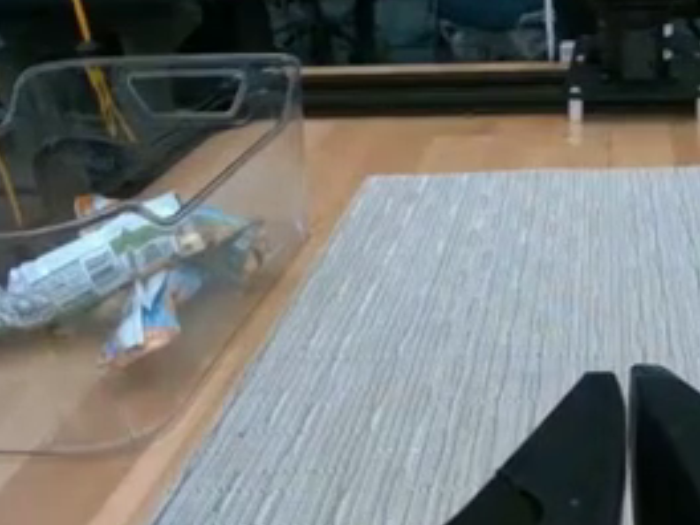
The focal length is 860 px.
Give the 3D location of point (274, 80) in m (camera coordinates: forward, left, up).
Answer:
(0.529, 0.042, 0.107)

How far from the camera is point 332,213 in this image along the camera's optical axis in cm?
58.3

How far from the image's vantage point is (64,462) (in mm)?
384

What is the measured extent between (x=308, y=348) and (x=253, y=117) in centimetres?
17.6

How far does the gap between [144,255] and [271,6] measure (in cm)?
169.8

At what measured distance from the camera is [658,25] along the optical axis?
2.207 feet

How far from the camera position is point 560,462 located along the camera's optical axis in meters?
0.074

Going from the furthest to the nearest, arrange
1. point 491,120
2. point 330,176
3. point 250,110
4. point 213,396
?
point 491,120, point 330,176, point 250,110, point 213,396

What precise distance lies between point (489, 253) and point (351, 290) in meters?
0.083

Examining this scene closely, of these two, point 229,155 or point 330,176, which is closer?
point 229,155

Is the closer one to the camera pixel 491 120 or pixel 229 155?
pixel 229 155

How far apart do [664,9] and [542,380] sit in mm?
423

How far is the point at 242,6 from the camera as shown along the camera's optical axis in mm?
1958

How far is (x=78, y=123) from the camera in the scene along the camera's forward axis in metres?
0.571

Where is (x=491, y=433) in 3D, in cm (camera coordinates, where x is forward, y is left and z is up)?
(35.0, -5.8, -7.0)

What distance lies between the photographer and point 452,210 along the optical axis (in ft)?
1.836

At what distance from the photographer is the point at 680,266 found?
449 mm

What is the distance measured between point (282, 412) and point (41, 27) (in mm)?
1948

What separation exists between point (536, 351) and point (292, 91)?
0.211 meters

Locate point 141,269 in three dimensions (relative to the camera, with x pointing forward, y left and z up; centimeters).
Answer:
(38.5, 8.3, -0.3)

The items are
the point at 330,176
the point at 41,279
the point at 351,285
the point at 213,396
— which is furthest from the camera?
the point at 330,176

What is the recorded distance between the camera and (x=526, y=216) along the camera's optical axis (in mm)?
536
